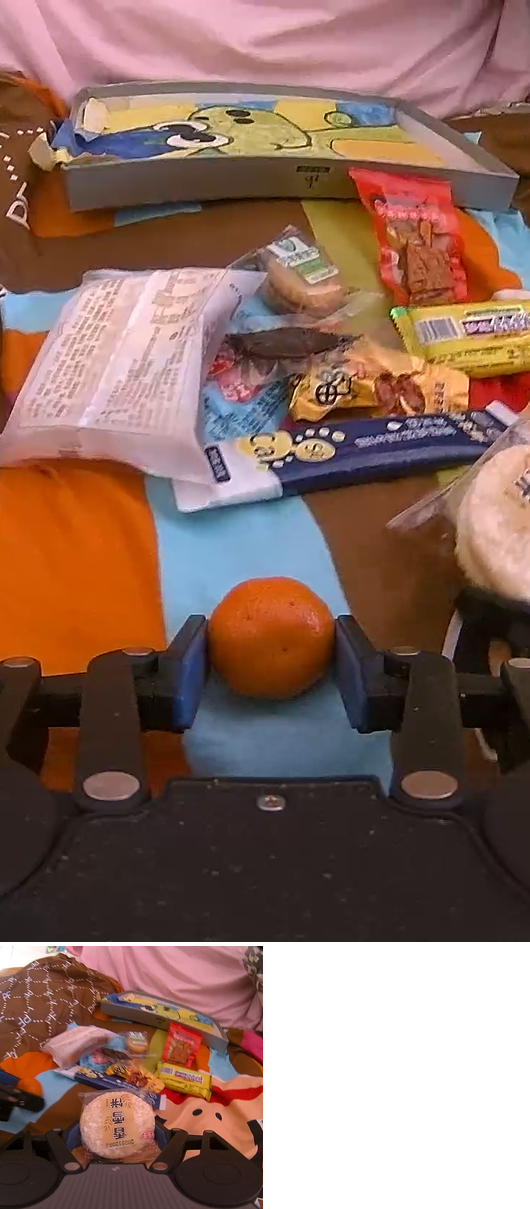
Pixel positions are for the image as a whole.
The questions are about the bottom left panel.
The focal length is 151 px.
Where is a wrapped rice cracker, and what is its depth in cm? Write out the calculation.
Pixel: (117, 1126)
Edge pixels: (79, 1127), (155, 1122)
Span in pixels = sqrt((155 - 79)^2 + (1127 - 1122)^2) = 76 px
True span ≈ 6.2 cm
Distance from the camera = focal length * true span / span in pixels = 151 * 6.2 / 76 = 12.3 cm
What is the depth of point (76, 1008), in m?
0.352
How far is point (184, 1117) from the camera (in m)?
0.177
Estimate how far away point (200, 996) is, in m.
0.423
